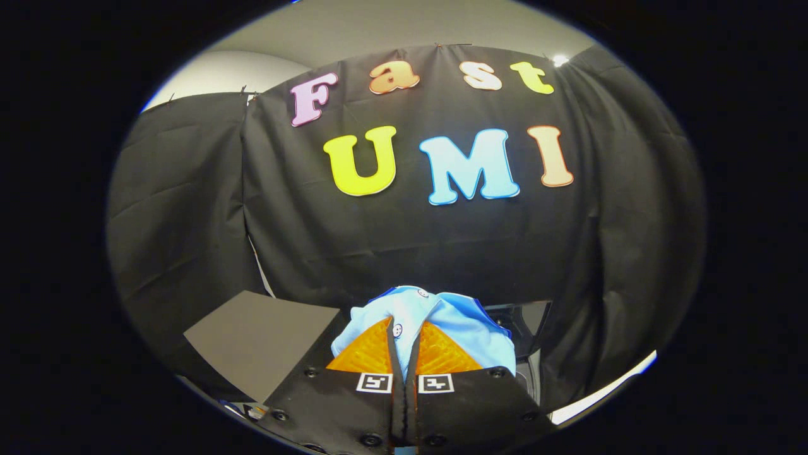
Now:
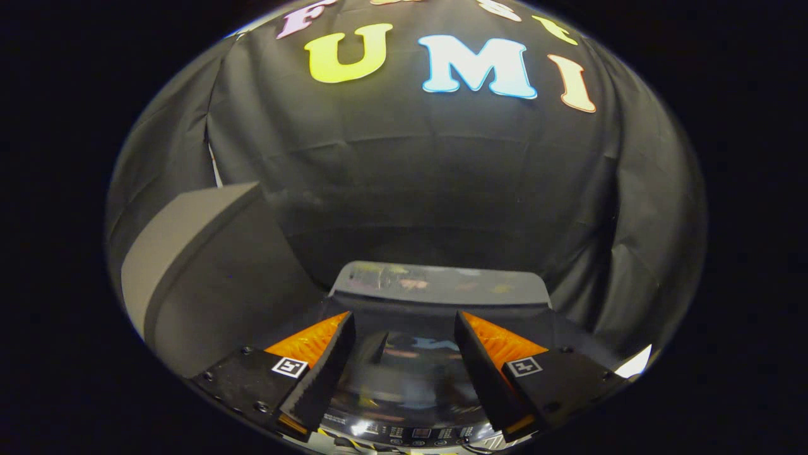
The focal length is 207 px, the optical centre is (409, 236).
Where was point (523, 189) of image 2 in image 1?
[518, 273]
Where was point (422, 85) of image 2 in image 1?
[428, 198]
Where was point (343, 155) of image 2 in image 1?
[372, 262]
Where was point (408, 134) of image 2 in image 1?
[421, 244]
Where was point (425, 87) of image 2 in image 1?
[431, 200]
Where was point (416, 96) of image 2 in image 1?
[424, 209]
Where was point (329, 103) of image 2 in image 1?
[355, 217]
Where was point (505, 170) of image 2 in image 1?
[501, 262]
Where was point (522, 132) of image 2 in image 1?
[510, 228]
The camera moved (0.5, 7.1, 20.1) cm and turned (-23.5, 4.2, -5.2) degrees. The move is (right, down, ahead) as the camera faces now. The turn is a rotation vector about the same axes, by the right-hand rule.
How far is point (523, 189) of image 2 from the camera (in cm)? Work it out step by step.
Same point in image 1: (518, 273)
Lens distortion: too large to triangulate
Depth: about 61.5 cm
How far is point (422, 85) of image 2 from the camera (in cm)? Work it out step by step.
Same point in image 1: (428, 198)
Lens distortion: too large to triangulate
Depth: about 46.9 cm
